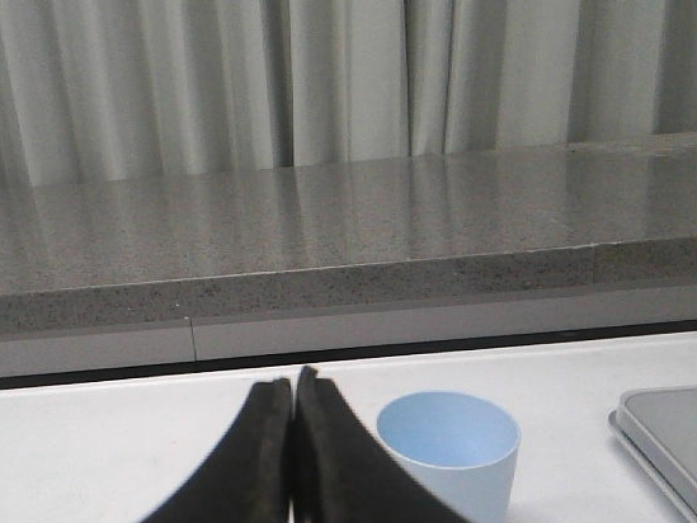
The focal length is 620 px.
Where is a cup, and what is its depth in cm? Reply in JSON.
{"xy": [453, 447], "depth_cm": 37.2}
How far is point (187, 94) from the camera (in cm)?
109.6
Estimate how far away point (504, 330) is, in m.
0.600
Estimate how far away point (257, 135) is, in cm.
114.6
